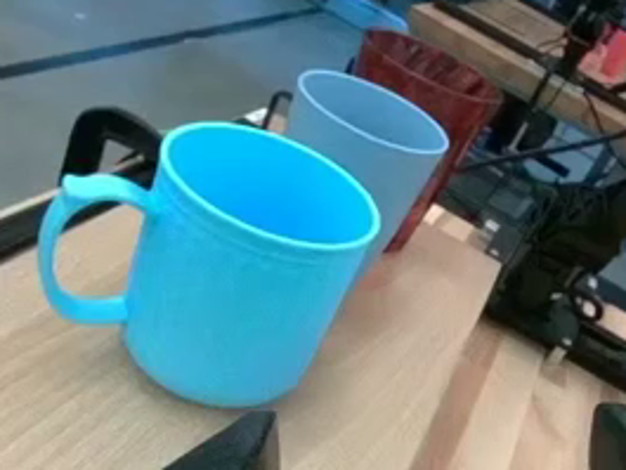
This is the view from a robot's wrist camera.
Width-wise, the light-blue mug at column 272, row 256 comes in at 10.7 cm.
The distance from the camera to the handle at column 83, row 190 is 25.8 cm.
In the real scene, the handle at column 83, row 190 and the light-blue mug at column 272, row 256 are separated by 6.7 cm, point to point.
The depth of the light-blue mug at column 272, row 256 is 26.3 cm.
